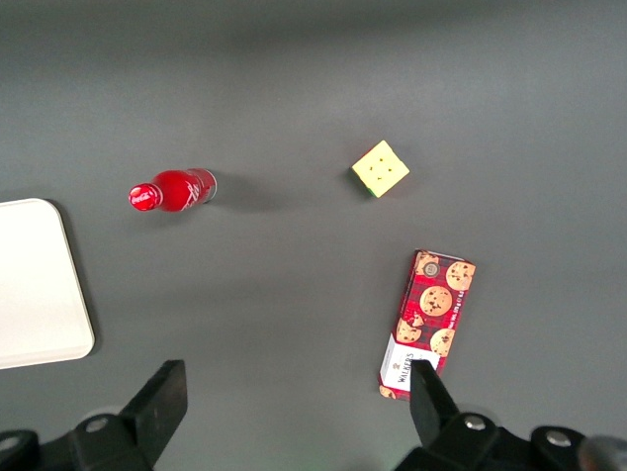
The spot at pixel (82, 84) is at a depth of 55.1 centimetres.
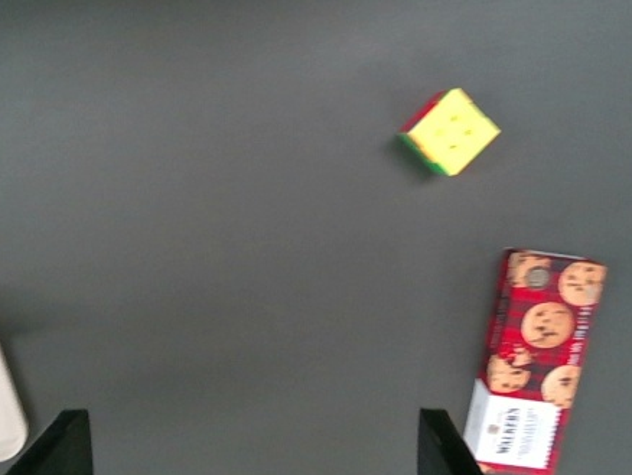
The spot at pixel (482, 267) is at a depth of 58.3 centimetres.
